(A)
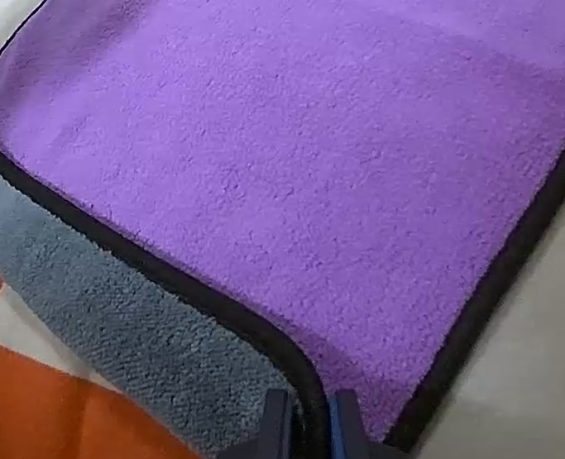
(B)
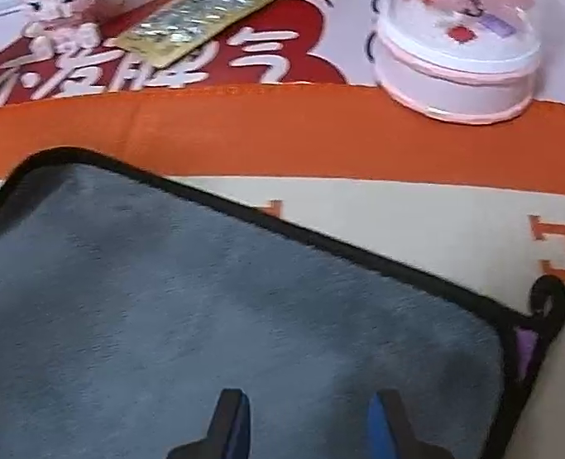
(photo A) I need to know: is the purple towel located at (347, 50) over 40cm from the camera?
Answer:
Nope
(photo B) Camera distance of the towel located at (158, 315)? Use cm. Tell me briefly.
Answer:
Approximately 22.3cm.
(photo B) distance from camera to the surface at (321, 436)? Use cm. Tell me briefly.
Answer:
Looks like 18.3cm.
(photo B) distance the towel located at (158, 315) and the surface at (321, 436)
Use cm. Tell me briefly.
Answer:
Around 9.1cm.
